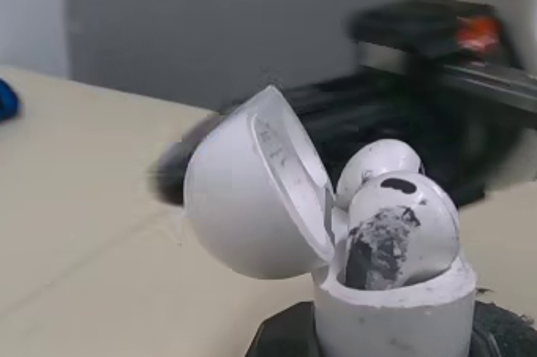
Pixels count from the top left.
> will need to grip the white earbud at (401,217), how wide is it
1.3 centimetres.
